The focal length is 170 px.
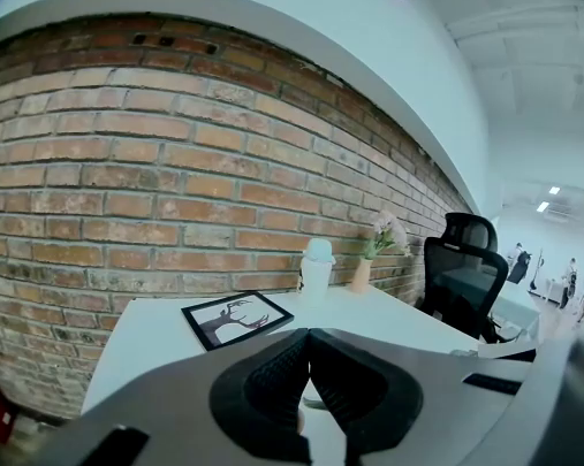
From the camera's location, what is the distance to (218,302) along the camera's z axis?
0.378 m

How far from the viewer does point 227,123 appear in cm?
36.2

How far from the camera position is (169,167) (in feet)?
1.074

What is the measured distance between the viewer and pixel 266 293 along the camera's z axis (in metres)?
0.481

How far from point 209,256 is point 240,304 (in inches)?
5.38

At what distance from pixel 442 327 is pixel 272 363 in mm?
590

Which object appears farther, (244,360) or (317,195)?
(317,195)

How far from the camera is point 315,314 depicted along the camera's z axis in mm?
408

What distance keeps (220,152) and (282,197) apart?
187mm

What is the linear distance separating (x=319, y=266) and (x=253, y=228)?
19.1cm

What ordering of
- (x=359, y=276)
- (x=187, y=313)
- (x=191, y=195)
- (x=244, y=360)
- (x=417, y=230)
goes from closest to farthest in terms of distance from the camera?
(x=244, y=360) < (x=187, y=313) < (x=191, y=195) < (x=359, y=276) < (x=417, y=230)

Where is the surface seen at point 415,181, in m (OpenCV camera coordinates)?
(0.608, -0.269, 0.737)

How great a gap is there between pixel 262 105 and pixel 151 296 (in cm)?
53.7

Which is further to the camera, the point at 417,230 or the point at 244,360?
the point at 417,230

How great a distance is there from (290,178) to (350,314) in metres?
0.402

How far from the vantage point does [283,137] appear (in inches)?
16.81

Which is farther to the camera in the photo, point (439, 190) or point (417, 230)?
point (439, 190)

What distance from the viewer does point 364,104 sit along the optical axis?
51.8cm

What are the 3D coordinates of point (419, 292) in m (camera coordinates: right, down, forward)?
(0.922, 0.427, 1.027)

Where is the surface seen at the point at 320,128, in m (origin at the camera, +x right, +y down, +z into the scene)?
(0.080, -0.309, 0.468)

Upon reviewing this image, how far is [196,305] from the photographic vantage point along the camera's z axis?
345mm

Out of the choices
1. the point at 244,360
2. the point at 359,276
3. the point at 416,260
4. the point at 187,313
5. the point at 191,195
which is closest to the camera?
the point at 244,360

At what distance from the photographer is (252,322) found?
0.326 meters
